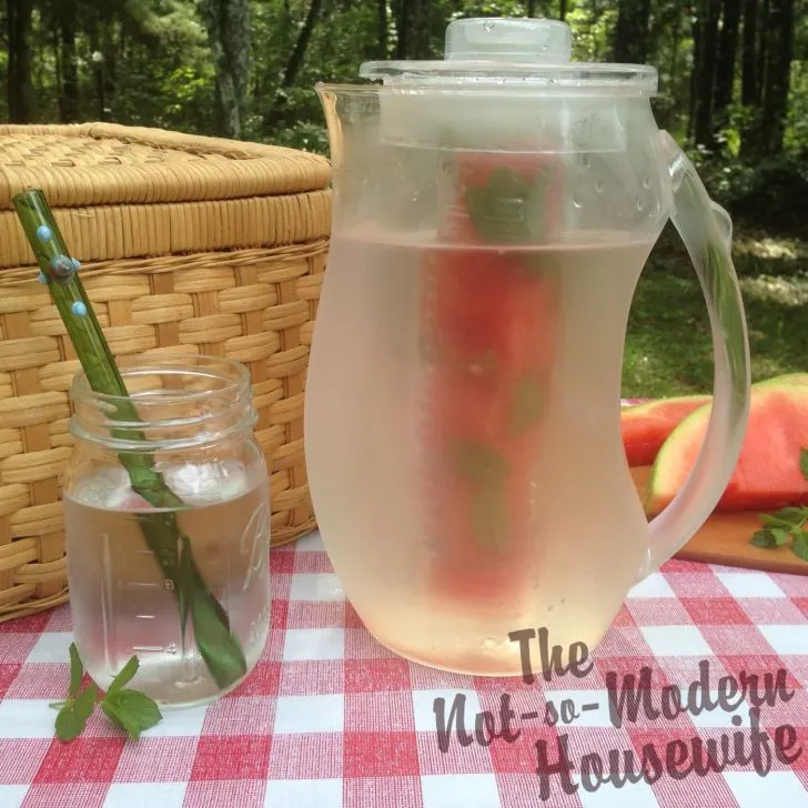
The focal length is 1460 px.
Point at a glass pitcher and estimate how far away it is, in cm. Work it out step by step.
Pixel: (501, 343)
Opposite edges: (483, 672), (514, 19)
Size in pixels = sqrt((514 - 483)^2 + (672 - 19)^2) = 654 px
Actual size: about 25.2 cm
Depth = focal length * actual size / size in pixels = 1460 * 25.2 / 654 = 56.3 cm
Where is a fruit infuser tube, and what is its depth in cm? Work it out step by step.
Pixel: (488, 372)
Opposite edges: (475, 608), (502, 155)
Size in pixels = sqrt((502 - 475)^2 + (608 - 155)^2) = 454 px
Actual size: about 17.2 cm
Depth = focal length * actual size / size in pixels = 1460 * 17.2 / 454 = 55.3 cm
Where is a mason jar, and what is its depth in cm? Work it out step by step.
Pixel: (169, 527)
Opposite edges: (165, 354), (172, 704)
Size in pixels = sqrt((172 - 165)^2 + (704 - 354)^2) = 350 px
Actual size: about 13.7 cm
Depth = focal length * actual size / size in pixels = 1460 * 13.7 / 350 = 57.1 cm
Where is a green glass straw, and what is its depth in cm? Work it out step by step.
Pixel: (133, 463)
Opposite edges: (27, 193), (230, 683)
Size in pixels = sqrt((230 - 27)^2 + (683 - 193)^2) = 530 px
Actual size: about 20.6 cm
Depth = focal length * actual size / size in pixels = 1460 * 20.6 / 530 = 56.7 cm
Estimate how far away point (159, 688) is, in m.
0.571
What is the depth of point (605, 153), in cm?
55.2
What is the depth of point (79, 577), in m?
0.576
